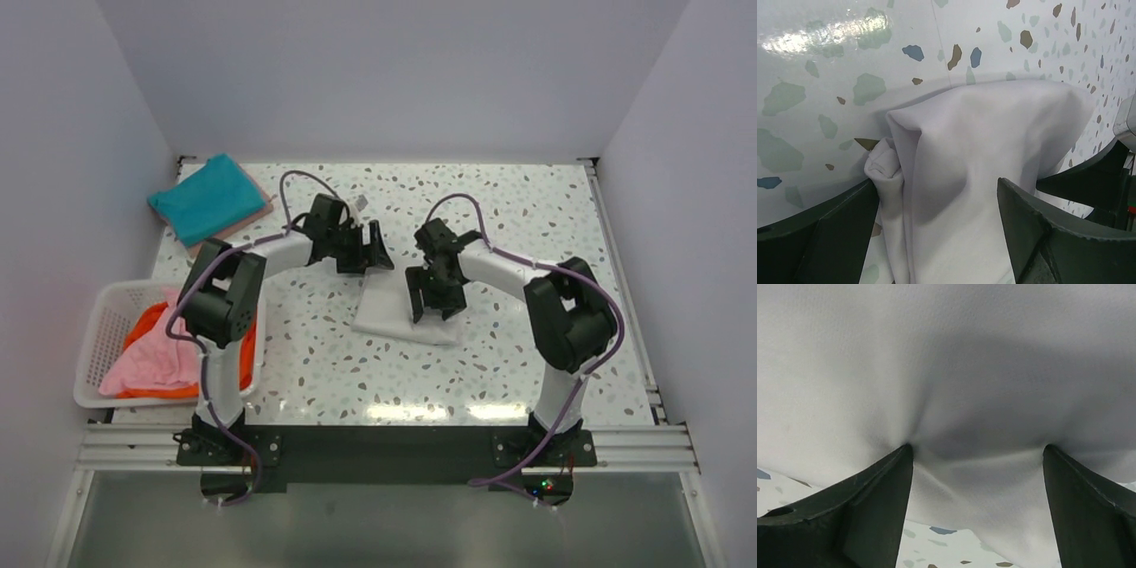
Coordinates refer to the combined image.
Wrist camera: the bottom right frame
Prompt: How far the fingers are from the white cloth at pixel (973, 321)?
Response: About 6.3 cm.

